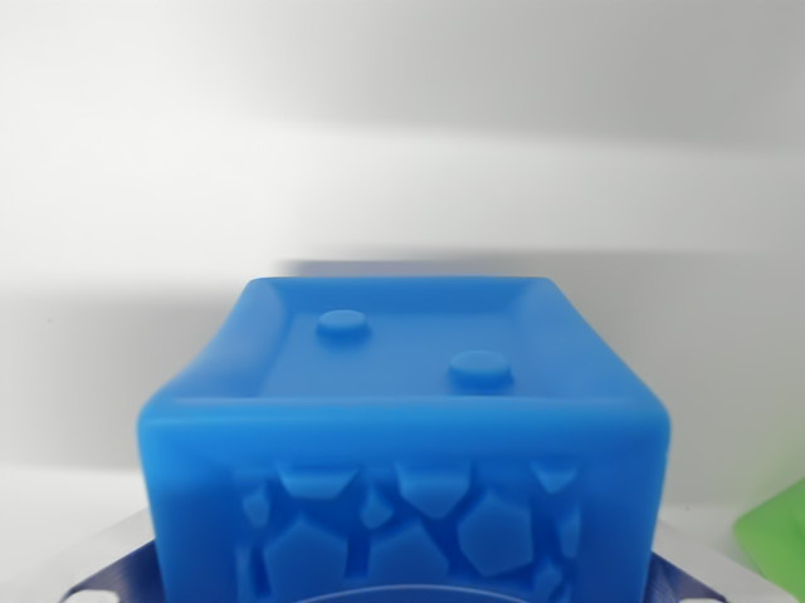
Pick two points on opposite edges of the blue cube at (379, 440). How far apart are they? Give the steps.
Physical size ≈ 5.6 cm
Opposite edges: (140, 440), (667, 440)
Size in pixels = 667 - 140 = 527 px
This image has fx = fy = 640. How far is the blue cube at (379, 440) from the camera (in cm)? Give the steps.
Distance from the camera = focal length × physical size / size in pixels = 640 × 5.6 / 527 = 6.8 cm
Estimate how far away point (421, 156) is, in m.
0.114
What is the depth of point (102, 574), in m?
0.078
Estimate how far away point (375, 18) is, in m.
0.107
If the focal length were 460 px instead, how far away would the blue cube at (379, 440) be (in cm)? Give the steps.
Distance from the camera = focal length × physical size / size in pixels = 460 × 5.6 / 527 = 4.9 cm
